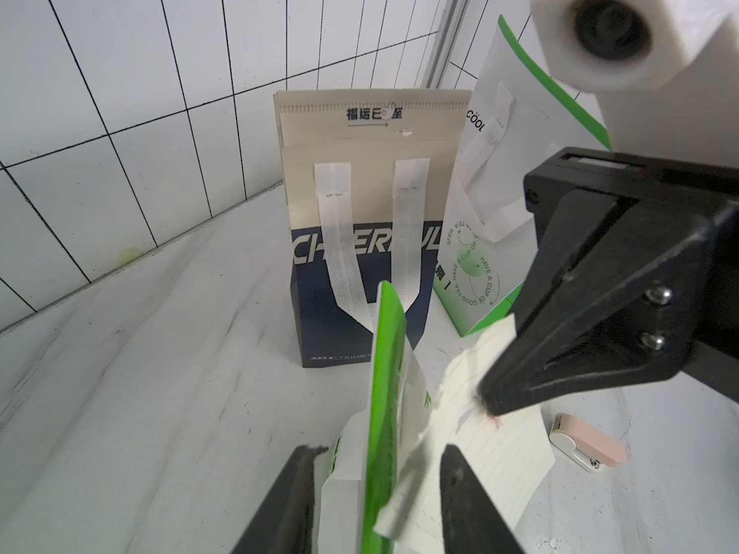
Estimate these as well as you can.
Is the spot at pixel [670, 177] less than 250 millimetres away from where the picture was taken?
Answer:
Yes
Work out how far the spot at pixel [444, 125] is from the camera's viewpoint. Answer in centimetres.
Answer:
Around 22 centimetres
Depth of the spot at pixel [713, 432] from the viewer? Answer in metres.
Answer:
Around 0.44 metres
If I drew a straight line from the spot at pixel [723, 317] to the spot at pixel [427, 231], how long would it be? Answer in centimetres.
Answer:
Around 18 centimetres
